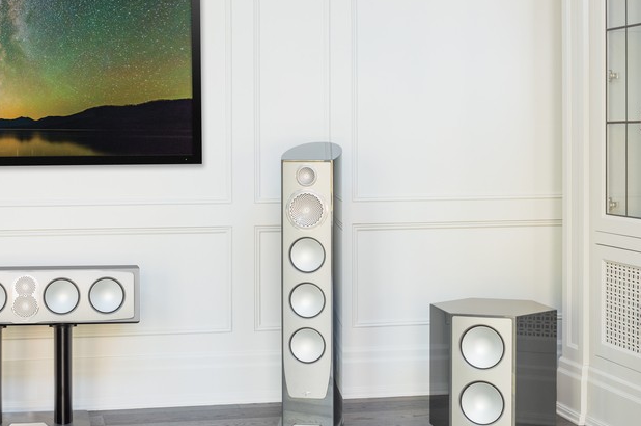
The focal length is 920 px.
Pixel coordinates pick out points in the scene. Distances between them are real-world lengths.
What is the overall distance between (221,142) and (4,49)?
41.2 inches

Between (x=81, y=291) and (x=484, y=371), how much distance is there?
65.2 inches

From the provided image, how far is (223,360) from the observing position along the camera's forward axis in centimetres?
430

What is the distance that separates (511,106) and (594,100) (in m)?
0.60

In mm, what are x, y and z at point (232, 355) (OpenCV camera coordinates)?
(-411, 668, 4306)

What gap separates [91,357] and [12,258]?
0.58 metres

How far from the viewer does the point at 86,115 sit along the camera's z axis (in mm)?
4064

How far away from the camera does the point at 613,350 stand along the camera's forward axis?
12.8 ft

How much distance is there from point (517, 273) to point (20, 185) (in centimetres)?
241

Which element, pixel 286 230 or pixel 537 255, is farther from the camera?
pixel 537 255

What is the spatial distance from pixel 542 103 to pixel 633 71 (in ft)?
2.76

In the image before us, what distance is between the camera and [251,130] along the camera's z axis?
14.0 feet

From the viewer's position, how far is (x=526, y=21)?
4538 mm

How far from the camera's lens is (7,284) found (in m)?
3.68

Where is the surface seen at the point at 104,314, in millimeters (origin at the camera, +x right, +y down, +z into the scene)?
(-895, 419, 3772)

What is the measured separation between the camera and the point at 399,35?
4407 mm

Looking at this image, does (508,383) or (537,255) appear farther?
(537,255)

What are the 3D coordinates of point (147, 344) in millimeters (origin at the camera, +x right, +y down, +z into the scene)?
(-797, 606, 4219)

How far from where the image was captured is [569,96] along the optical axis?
13.7 feet

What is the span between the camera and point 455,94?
177 inches
